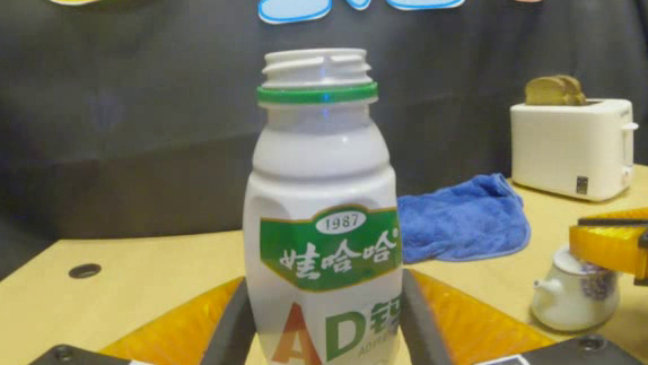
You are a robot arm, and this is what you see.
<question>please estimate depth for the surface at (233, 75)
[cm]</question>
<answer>about 53.4 cm</answer>
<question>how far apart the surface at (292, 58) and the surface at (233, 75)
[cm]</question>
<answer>about 48.3 cm</answer>
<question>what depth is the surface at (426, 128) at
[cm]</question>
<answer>about 63.9 cm</answer>
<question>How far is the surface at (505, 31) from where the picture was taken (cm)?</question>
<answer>about 62.6 cm</answer>
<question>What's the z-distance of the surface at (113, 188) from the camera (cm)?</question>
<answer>about 54.6 cm</answer>
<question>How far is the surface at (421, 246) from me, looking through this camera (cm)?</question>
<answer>about 46.0 cm</answer>
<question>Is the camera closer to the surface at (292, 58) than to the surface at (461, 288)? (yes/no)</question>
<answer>yes</answer>
